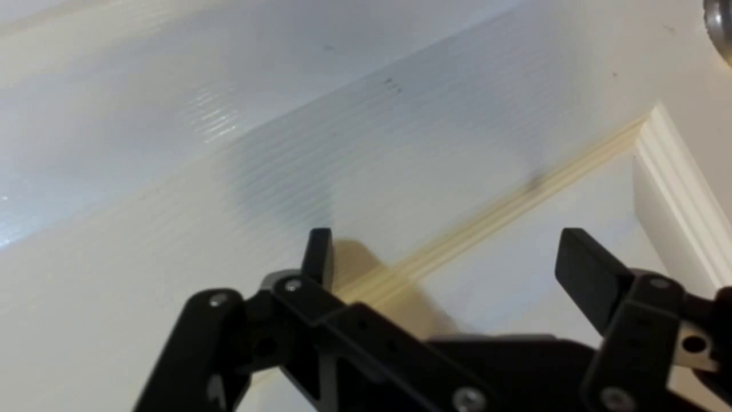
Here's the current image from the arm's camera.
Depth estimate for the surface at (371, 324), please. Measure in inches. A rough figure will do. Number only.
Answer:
4
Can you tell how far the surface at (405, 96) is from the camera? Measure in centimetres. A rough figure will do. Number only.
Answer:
21
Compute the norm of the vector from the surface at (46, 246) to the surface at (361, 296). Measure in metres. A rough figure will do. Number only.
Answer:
0.13
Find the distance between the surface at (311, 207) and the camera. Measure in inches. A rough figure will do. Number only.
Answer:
8
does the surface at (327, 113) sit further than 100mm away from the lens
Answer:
Yes.
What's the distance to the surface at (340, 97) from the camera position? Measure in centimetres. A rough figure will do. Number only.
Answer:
20
